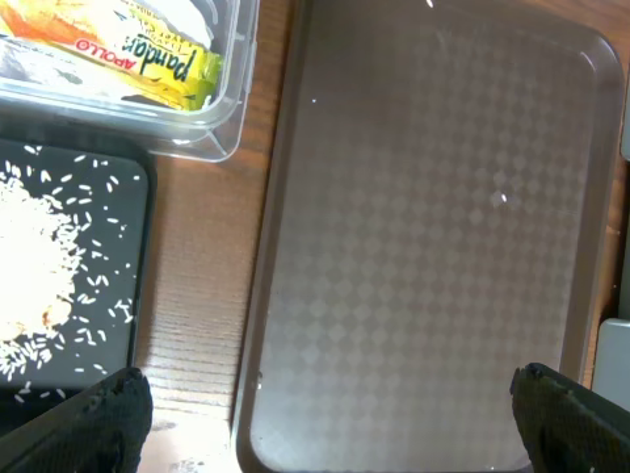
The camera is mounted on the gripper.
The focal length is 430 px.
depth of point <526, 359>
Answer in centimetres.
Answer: Roughly 37.2 cm.
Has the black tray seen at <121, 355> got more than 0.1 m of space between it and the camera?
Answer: Yep
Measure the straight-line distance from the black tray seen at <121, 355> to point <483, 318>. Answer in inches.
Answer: Close to 11.2 in.
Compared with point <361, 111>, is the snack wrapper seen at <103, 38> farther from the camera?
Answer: Nope
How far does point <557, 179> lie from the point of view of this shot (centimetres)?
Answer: About 37.3 cm.
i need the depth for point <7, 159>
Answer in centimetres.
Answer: I'd say 27.4 cm.
